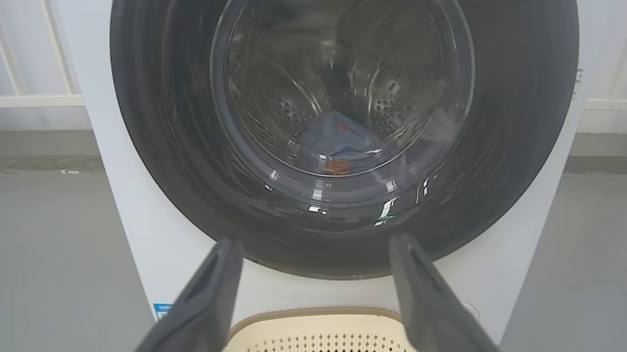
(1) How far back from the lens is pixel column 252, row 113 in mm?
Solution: 470
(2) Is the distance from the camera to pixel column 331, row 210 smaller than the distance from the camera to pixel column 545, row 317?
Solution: Yes
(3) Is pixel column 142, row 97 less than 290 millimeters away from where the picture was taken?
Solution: No
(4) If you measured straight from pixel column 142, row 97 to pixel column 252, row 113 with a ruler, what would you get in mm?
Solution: 128
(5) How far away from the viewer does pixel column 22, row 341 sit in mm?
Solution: 651
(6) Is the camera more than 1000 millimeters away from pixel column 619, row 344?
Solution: No
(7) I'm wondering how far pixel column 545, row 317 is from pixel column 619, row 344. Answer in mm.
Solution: 121
